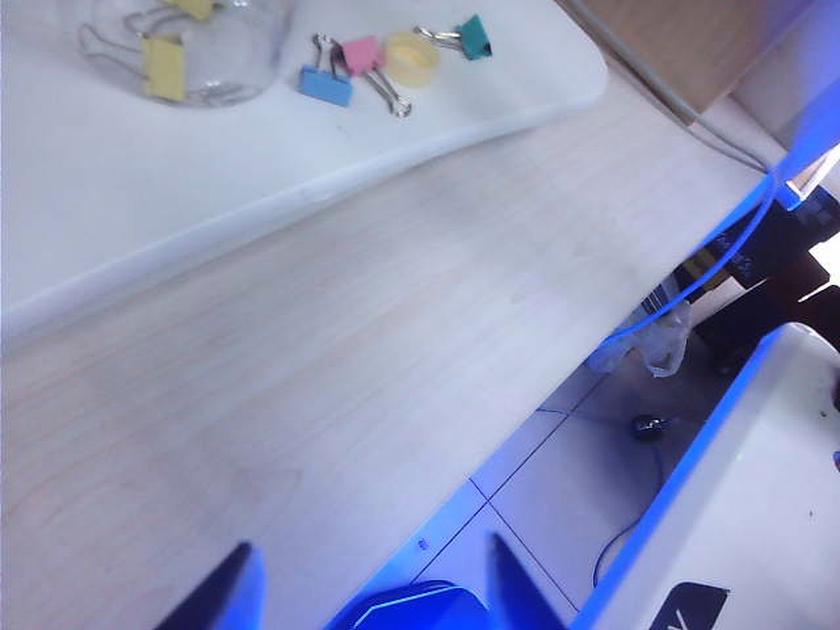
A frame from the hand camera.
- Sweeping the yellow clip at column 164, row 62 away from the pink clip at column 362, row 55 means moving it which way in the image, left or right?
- Left.
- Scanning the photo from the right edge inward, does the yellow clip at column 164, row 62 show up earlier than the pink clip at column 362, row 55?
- No.
